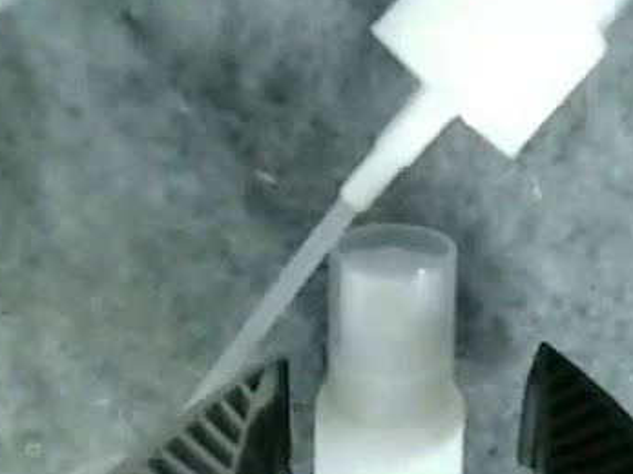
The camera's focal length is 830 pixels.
1. Depth to point column 453, row 201, please. Answer in mm.
110mm
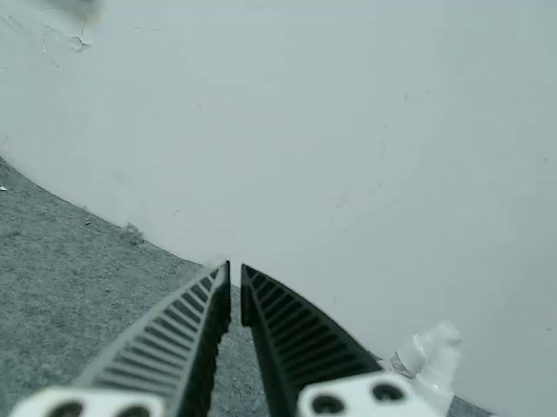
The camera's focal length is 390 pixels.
2. Depth to point column 280, row 227, please. Answer in mm.
438mm
